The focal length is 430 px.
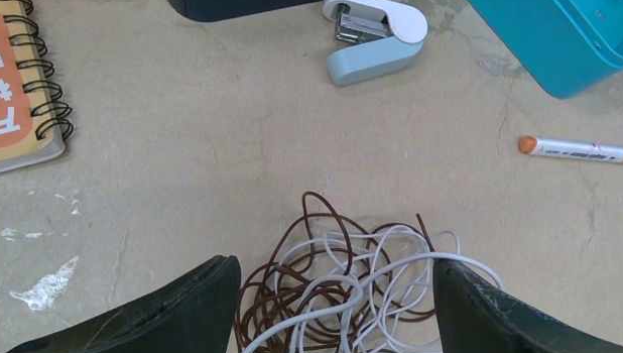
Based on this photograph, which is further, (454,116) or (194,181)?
(454,116)

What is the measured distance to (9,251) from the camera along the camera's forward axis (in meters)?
0.224

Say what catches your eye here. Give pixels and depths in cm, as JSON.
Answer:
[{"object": "pen", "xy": [589, 151], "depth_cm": 29.7}]

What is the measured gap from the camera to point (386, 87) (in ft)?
0.941

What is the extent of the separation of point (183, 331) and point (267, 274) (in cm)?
14.0

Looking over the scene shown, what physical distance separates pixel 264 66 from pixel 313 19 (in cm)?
4.8

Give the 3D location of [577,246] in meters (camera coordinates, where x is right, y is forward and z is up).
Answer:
(0.190, 0.289, -0.050)

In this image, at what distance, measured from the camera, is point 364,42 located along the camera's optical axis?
0.918 ft

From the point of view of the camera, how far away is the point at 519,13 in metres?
0.291

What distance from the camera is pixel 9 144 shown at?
22.4 centimetres

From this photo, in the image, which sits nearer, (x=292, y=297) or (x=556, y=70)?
(x=292, y=297)

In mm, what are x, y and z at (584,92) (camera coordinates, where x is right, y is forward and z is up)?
(216, 323, 67)

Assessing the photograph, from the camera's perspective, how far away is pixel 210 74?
0.869 feet

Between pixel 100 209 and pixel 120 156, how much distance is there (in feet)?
0.097

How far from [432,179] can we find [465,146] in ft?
0.116

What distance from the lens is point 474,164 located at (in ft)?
0.941

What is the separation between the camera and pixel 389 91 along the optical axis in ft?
0.941

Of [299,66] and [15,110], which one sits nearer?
[15,110]
